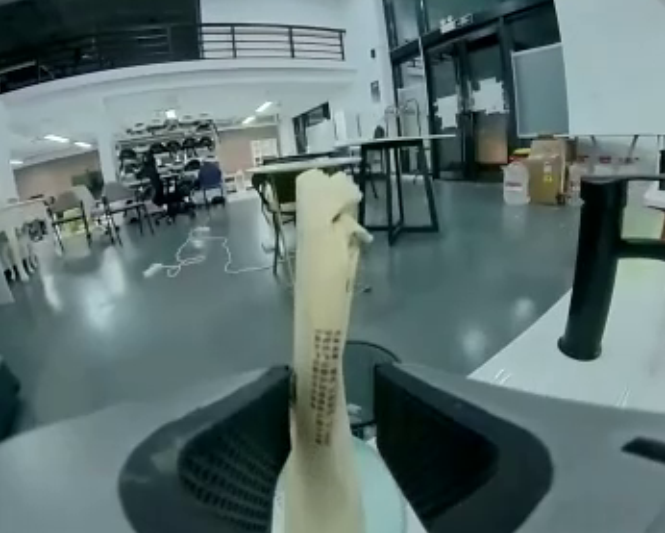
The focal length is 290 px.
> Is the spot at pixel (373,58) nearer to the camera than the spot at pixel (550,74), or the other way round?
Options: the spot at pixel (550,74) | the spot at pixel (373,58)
the spot at pixel (550,74)
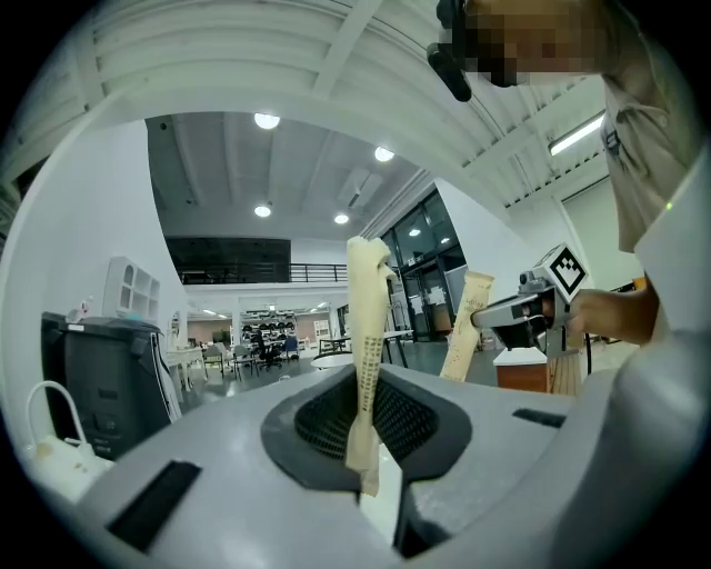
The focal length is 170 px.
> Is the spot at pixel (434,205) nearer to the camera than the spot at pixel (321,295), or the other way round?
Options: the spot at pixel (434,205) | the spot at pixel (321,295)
the spot at pixel (434,205)
